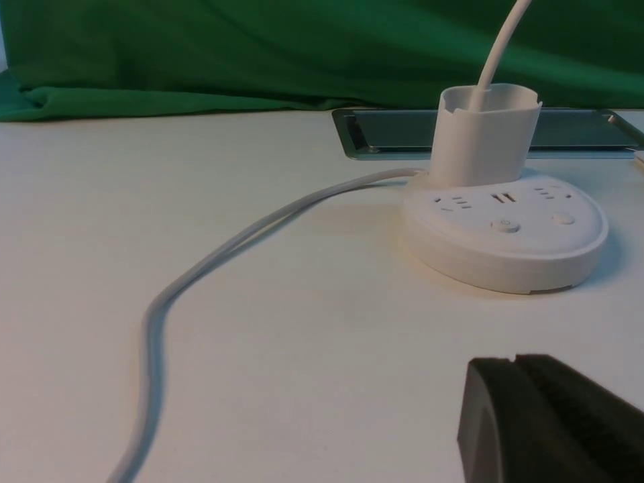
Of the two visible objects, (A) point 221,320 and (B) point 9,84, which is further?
(B) point 9,84

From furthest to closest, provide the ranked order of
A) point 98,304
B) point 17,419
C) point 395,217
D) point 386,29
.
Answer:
point 386,29 → point 395,217 → point 98,304 → point 17,419

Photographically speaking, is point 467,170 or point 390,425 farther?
point 467,170

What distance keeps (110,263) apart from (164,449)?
0.503ft

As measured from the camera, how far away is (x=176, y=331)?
33.8 cm

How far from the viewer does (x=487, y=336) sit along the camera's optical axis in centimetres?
35.0

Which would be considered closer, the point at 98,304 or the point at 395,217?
the point at 98,304

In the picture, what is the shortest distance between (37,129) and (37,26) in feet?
0.300

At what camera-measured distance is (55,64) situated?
55.5 centimetres

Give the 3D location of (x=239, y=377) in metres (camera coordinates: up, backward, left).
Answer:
(-0.071, -0.312, 0.043)

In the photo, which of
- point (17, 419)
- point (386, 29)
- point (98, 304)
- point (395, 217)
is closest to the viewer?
point (17, 419)

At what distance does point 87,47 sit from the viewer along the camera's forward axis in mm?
548

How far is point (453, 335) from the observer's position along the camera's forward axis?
0.350 m

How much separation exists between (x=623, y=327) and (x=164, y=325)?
0.869 feet

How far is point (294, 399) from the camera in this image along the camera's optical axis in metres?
0.303

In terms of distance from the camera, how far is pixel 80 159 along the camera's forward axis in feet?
1.654

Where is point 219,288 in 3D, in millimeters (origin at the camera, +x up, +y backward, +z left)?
(-29, -372, 64)

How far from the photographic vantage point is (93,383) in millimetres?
302

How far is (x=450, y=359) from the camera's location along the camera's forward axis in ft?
1.090

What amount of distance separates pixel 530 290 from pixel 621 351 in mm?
61

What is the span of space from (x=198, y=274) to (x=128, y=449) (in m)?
0.134

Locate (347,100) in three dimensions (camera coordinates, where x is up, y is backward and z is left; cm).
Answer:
(14.1, -61.3, -2.5)

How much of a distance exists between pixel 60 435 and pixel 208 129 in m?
0.352
